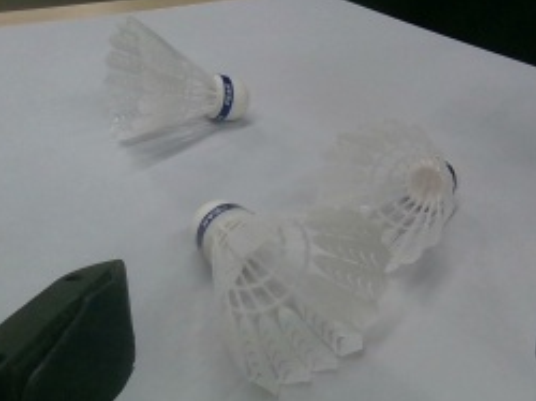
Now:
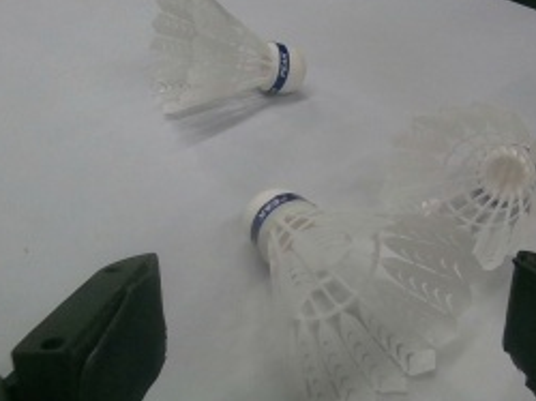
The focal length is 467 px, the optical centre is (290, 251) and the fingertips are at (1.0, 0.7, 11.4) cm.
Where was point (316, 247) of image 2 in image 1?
[252, 248]
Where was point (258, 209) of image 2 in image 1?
[202, 218]
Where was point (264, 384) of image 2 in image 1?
[211, 370]
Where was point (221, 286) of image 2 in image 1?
[171, 289]
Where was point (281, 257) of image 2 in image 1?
[221, 256]
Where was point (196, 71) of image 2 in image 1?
[146, 102]
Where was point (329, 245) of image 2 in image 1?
[264, 246]
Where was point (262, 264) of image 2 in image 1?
[207, 267]
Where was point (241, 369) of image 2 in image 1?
[190, 359]
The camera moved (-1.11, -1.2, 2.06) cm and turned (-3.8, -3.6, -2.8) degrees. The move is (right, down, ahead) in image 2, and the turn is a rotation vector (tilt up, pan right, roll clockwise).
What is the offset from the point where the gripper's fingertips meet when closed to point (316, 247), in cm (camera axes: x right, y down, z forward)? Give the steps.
Match in image 1: (252, 248)
Lens distortion: small
With the camera's turn undone = (252, 248) rotated by (3.8, 3.6, 2.8) degrees = (282, 216)
Disparity in x = 282 − 316 = -34 px
Pixels from centre = 282 − 290 = -8 px
Depth = (focal length × move right − pixels from centre × move ahead) / disparity = (467 × (-1.11) − (-8) × 2.06) / (-34) = (-518.37 − (-16.48)) / (-34) = -501.89 / (-34) = 14.8 cm
Right of the camera = (x − centre x) × depth / focal length = (316 − 290) × 14.8 / 467 = 0.8 cm
Down from the camera = (y − centre y) × depth / focal length = (247 − 251) × 14.8 / 467 = -0.1 cm
From the fingertips = (right, down, depth) − fingertips = (0.8, -0.1, 14.8) − (1.0, 0.7, 11.4) = (-0.2, -0.8, 3.4) cm
Between the fingers? no
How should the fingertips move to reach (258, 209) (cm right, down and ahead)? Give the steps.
Match in image 1: (202, 218)
Lens distortion: small
With the camera's turn undone = (202, 218) rotated by (3.8, 3.6, 2.8) degrees = (234, 184)
Disparity in y = 184 − 209 = -25 px
Pixels from centre = 184 − 251 = -67 px
Depth = (focal length × move down − pixels from centre × move ahead) / disparity = (467 × (-1.2) − (-67) × 2.06) / (-25) = (-560.4 − (-138.02)) / (-25) = -422.38 / (-25) = 16.9 cm
Right of the camera = (x − centre x) × depth / focal length = (258 − 290) × 16.9 / 467 = -1.2 cm
Down from the camera = (y − centre y) × depth / focal length = (209 − 251) × 16.9 / 467 = -1.5 cm
From the fingertips = (right, down, depth) − fingertips = (-1.2, -1.5, 16.9) − (1.0, 0.7, 11.4) = (-2.2, -2.2, 5.5) cm
Between the fingers? no
